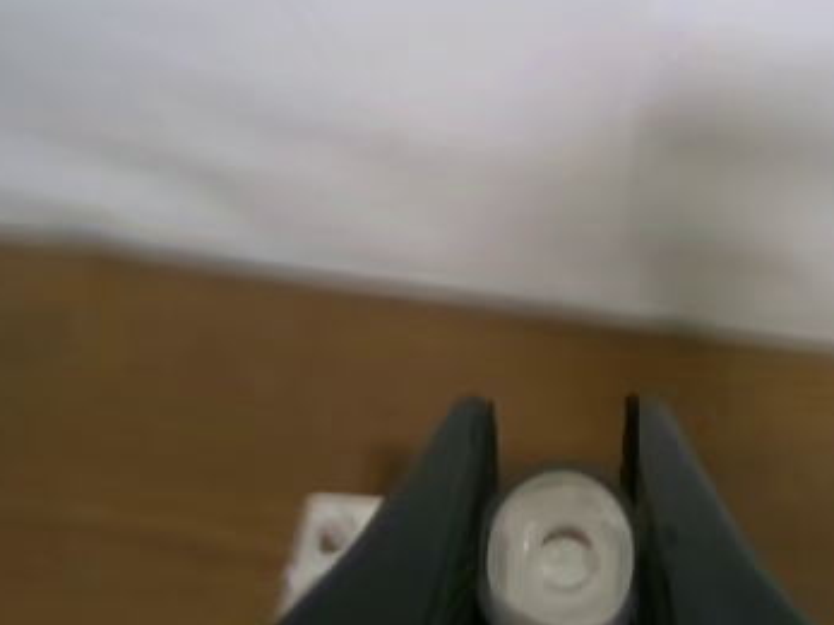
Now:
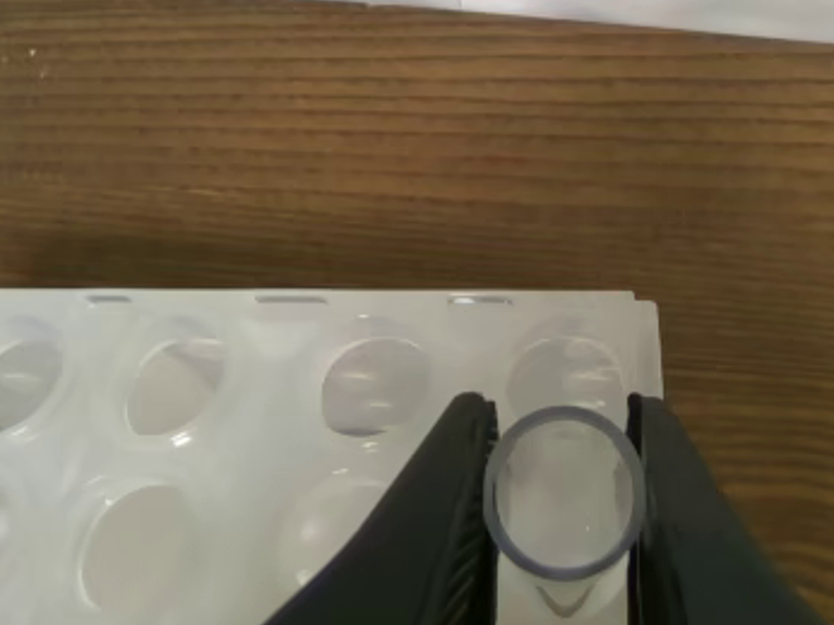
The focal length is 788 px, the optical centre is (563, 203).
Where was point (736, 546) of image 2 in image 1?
on the gripper
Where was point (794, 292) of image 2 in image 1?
[809, 505]
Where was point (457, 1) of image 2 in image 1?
[614, 314]
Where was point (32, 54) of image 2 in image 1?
[372, 339]
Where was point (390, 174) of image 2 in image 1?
[583, 424]
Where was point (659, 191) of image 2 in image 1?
[733, 440]
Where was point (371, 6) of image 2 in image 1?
[562, 314]
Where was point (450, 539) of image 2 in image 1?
on the gripper
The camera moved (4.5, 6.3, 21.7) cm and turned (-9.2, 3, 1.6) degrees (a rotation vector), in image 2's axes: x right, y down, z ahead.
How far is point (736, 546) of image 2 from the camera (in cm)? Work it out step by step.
Same point in image 1: it moves with the camera, so can't triangulate
Depth ≈ 6.7 cm
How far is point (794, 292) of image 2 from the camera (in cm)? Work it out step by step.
Same point in image 1: (809, 505)
Lens distortion: small
With the camera's turn undone = (809, 505) rotated by (9.2, -3, -1.6) degrees = (760, 358)
Shift in y = 358 − 292 = 66 px
Pixels from centre = 358 − 203 = 155 px
Depth = (focal length × move down − pixels from centre × move ahead) ÷ shift = (788 × 6.3 − 155 × 21.7) ÷ 66 = (4964.4 − 3363.5) ÷ 66 = 1600.9 ÷ 66 = 24.3 cm
